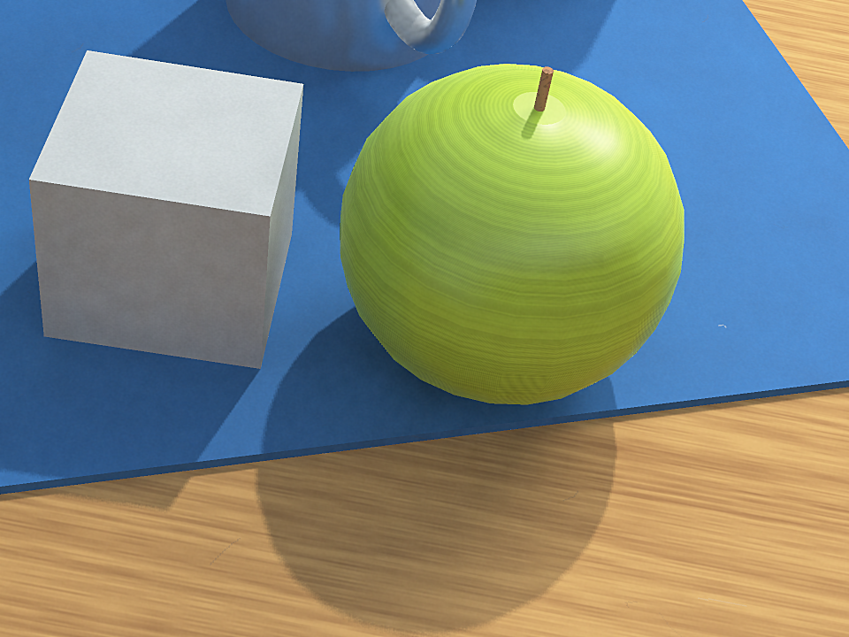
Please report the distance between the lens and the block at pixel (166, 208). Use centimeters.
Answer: about 31.5 cm
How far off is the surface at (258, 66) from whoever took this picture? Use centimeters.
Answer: about 43.7 cm
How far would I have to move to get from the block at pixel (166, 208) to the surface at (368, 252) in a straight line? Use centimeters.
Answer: about 4.6 cm
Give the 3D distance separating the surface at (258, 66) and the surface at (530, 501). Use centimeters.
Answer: about 17.6 cm
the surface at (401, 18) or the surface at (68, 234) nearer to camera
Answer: the surface at (68, 234)
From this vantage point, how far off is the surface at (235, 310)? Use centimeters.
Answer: about 33.6 cm
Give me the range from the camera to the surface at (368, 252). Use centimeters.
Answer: about 31.6 cm
